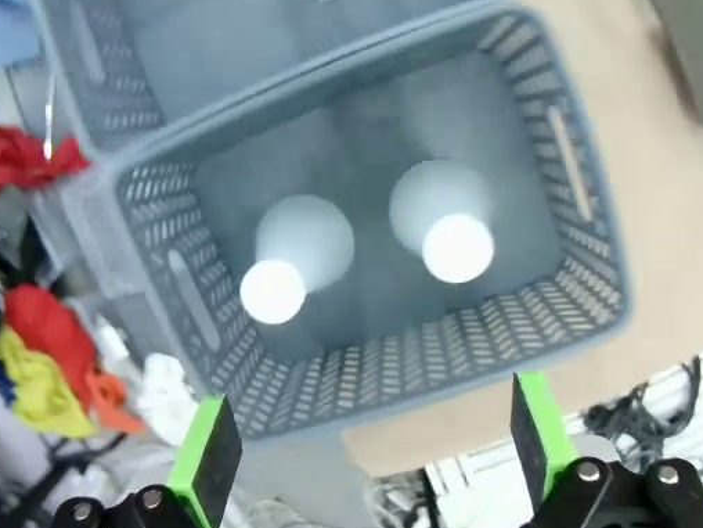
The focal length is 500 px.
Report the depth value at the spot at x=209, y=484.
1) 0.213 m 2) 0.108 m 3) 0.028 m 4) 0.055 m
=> 2
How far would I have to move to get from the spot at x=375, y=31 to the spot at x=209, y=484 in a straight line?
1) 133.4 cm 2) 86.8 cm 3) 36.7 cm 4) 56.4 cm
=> 3
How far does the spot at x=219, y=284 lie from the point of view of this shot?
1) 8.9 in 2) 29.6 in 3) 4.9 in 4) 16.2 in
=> 4
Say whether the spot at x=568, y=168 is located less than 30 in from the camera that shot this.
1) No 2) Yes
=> 2
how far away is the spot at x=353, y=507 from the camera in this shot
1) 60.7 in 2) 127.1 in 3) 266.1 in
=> 1
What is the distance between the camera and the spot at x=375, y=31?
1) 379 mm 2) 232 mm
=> 1
